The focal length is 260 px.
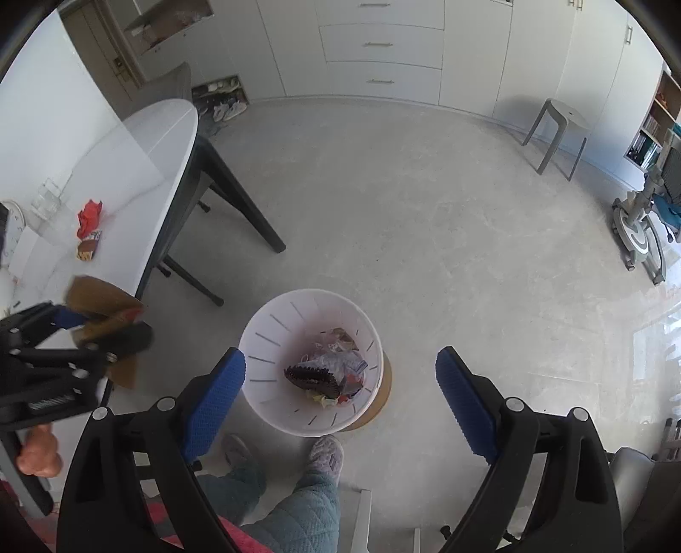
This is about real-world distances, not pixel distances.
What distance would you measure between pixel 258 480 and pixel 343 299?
30.42 inches

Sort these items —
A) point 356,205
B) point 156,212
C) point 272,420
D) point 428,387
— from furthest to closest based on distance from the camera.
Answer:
point 356,205
point 428,387
point 272,420
point 156,212

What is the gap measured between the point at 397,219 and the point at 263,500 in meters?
1.322

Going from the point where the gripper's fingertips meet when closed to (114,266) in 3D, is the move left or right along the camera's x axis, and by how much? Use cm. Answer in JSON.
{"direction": "left", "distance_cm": 32.7}

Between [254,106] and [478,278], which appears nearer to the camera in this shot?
[478,278]

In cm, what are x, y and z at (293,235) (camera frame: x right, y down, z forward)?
(-21.2, -20.5, 117.4)

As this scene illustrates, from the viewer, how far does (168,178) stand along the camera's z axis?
1.086 feet

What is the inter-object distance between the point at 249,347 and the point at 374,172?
1.127m

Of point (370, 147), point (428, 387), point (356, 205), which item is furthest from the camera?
point (370, 147)

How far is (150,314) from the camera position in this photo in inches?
43.88

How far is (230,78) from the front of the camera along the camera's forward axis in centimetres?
164.7

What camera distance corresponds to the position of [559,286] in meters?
0.894

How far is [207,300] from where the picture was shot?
109.8 cm

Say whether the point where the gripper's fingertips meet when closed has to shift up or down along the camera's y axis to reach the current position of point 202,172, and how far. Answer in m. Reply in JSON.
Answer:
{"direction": "up", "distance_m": 0.402}

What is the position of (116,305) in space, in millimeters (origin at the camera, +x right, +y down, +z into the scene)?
(-145, 16, 124)

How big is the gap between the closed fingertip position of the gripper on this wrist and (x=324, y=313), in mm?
393

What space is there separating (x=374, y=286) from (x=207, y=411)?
96.1 cm

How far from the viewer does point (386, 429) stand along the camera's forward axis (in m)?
0.798

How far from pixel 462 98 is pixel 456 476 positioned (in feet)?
6.853

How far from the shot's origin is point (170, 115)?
18.49 inches

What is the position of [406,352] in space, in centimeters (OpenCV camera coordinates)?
(23.9, 25.8, 90.1)

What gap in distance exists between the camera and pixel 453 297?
95.7 centimetres

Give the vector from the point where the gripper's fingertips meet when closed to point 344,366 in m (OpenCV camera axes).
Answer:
(0.009, 0.168, 0.473)

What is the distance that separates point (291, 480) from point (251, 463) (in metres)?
0.163

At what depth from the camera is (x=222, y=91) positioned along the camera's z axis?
1.765 meters

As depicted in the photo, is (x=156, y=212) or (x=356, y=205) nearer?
(x=156, y=212)

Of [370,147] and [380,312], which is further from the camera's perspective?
[370,147]
